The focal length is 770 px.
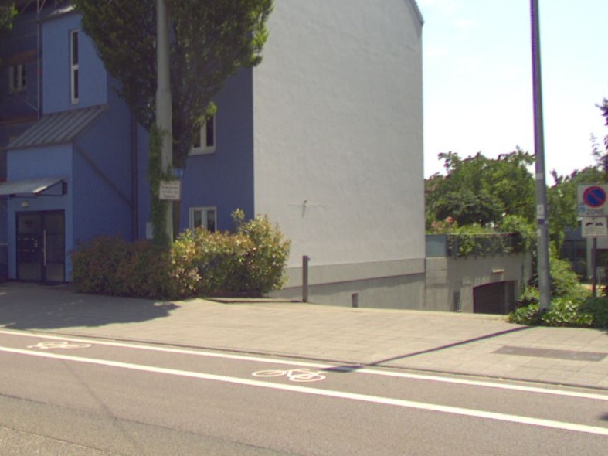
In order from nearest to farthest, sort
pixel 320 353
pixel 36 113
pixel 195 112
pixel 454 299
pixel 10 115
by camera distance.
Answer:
1. pixel 320 353
2. pixel 195 112
3. pixel 36 113
4. pixel 10 115
5. pixel 454 299

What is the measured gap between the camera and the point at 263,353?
1090 centimetres

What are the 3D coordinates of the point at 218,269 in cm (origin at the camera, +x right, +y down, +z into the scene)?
(-203, 95, 1828)

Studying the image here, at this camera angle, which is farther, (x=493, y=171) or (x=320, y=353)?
(x=493, y=171)

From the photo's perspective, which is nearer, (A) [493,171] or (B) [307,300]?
(B) [307,300]

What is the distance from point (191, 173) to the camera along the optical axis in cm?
2148

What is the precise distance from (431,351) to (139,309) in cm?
711

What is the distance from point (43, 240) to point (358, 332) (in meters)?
11.3

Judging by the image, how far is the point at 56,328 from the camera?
44.7 feet

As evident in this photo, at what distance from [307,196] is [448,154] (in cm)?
3220

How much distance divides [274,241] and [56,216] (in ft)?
20.1

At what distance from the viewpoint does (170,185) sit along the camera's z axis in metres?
17.5

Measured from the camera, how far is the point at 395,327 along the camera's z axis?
1345 cm

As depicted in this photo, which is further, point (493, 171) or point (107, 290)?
point (493, 171)

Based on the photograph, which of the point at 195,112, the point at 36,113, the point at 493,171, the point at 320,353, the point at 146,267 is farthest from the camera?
the point at 493,171

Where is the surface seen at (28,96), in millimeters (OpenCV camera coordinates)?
(-9285, -4364, 25007)

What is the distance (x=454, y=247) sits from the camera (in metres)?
33.4

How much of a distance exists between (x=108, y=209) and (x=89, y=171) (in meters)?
1.30

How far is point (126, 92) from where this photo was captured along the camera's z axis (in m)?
18.9

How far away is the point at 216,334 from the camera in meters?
12.8

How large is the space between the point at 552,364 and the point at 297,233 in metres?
12.8

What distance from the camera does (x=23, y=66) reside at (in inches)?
971

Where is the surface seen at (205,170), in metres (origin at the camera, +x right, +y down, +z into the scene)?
(-2.73, -1.54, 21.27)
